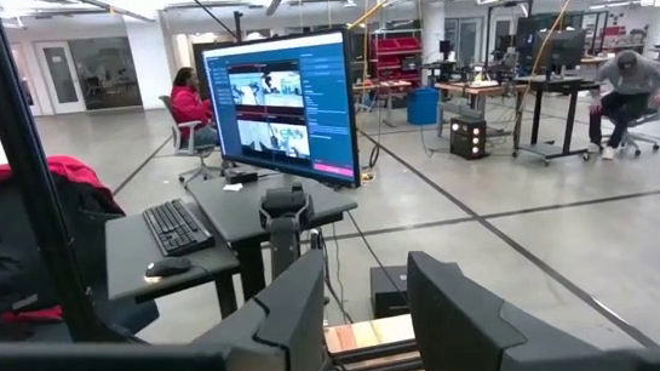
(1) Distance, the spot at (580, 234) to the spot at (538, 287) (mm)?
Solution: 971 millimetres
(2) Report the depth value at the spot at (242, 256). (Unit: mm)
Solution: 1191 millimetres
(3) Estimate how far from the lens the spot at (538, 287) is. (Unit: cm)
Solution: 249.9 centimetres
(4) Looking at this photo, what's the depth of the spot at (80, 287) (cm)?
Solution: 62.9 centimetres
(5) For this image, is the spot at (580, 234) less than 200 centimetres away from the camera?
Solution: nope
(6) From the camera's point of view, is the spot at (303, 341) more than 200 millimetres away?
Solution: nope
